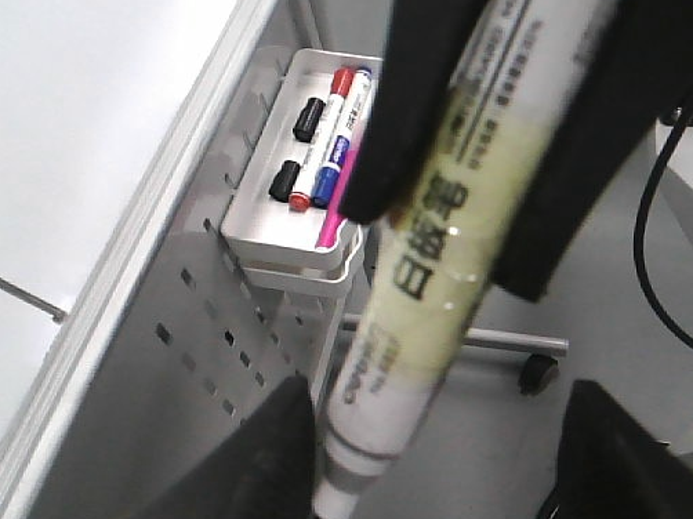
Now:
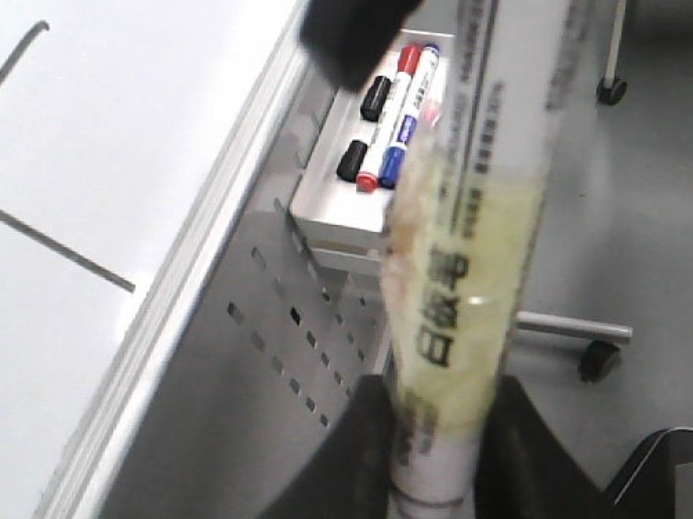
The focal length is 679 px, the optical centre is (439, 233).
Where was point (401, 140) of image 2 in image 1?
[333, 160]
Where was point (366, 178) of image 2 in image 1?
[299, 198]
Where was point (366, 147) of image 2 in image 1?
[299, 167]
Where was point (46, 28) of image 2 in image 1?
out of view
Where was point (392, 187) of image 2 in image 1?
[324, 206]
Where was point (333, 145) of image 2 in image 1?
[266, 165]
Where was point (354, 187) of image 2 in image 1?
[286, 206]
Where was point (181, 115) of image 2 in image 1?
[105, 138]
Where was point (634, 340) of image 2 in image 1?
[570, 352]
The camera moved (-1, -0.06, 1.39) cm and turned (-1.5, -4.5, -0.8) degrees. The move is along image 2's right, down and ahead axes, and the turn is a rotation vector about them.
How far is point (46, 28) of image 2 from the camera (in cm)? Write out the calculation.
In image 1: out of view, so can't triangulate
Depth by eye: about 28.0 cm
